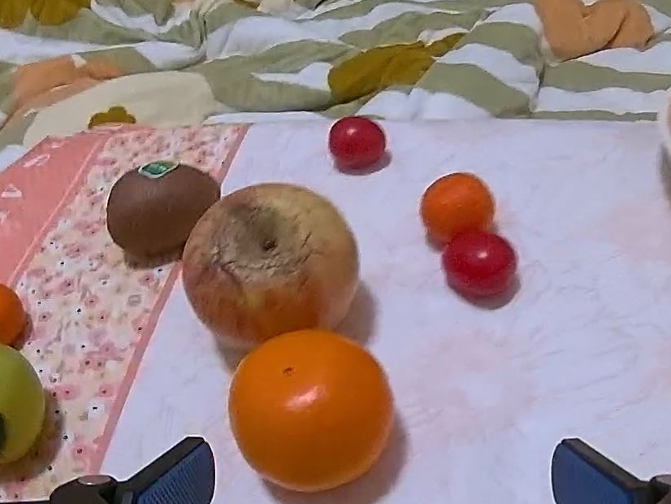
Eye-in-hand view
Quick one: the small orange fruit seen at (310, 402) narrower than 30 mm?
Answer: no
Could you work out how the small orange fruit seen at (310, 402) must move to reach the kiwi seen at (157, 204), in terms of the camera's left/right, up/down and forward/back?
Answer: left 91 mm, up 82 mm, forward 99 mm
